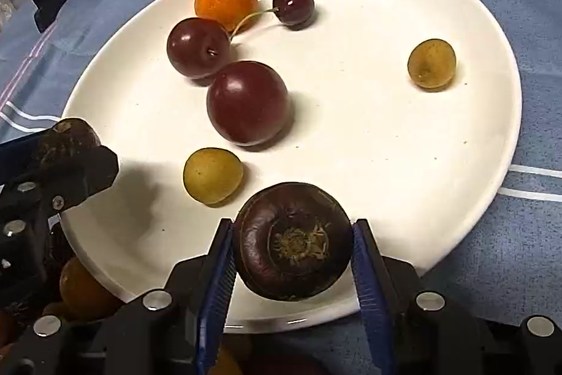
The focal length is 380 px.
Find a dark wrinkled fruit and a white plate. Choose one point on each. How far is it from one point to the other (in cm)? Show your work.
Dark wrinkled fruit: pixel (294, 238), depth ≈ 10.6 cm
White plate: pixel (413, 161), depth ≈ 16.7 cm
Offset across the image ≈ 5.7 cm
Depth offset = 16.7 - 10.6 = 6.1 cm
Straight-line distance = sqrt(offset across the image^2 + depth offset^2) = sqrt(5.7^2 + 6.1^2) = 8.3 cm
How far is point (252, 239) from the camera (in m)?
0.10
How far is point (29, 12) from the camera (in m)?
0.44
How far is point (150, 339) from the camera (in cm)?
6.3
